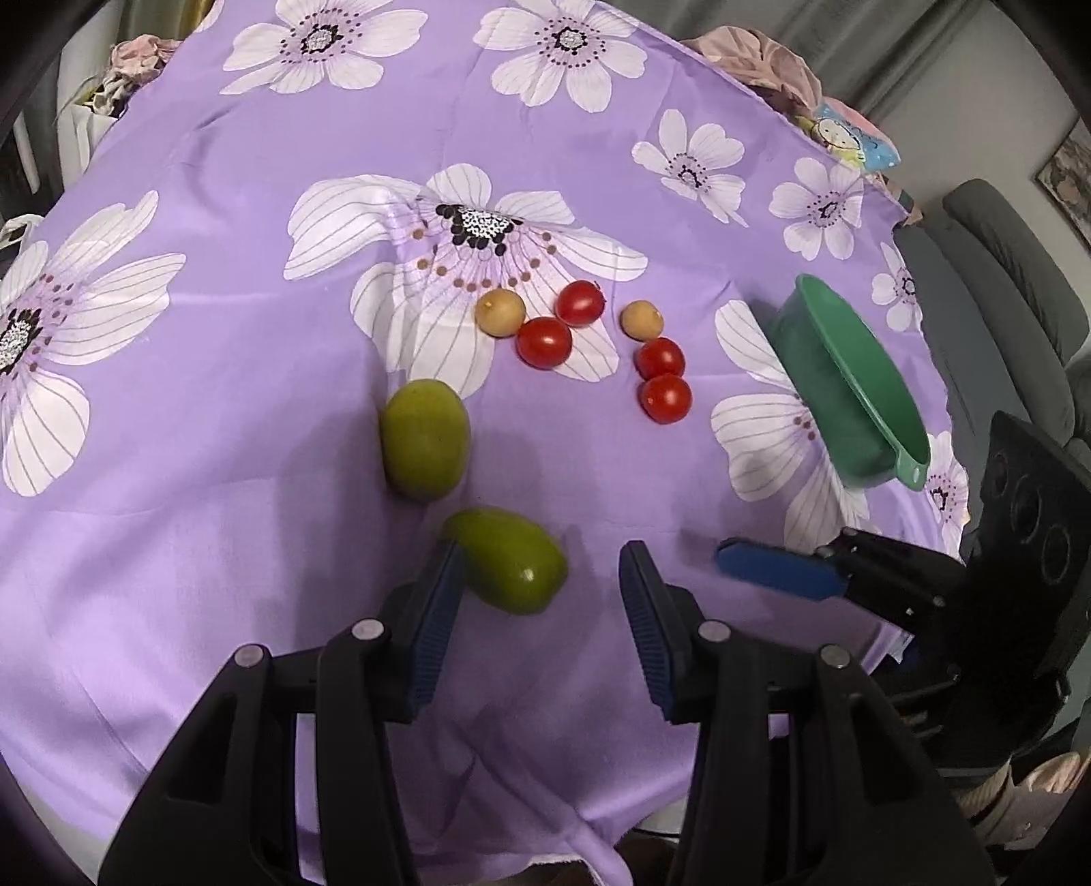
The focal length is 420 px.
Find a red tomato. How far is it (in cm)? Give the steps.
Position in the image: (543, 339)
Opposite edges: (515, 342), (572, 342)
Span in the image = 572 − 515 = 57 px
Physical span ≈ 2.9 cm
Depth = focal length × physical span ÷ span in the image = 420 × 2.9 ÷ 57 = 21.4 cm
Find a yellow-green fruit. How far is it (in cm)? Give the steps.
Position in the image: (422, 422)
Opposite edges: (419, 379), (433, 500)
Span in the image = √((433 − 419)² + (500 − 379)²) = 122 px
Physical span ≈ 4.4 cm
Depth = focal length × physical span ÷ span in the image = 420 × 4.4 ÷ 122 = 15.1 cm
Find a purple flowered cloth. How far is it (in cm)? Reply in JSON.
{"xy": [281, 241], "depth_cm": 17.6}
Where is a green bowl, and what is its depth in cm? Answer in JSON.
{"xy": [858, 398], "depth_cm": 22.3}
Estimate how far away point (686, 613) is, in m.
0.083
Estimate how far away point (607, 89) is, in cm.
42.8
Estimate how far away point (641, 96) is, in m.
0.444
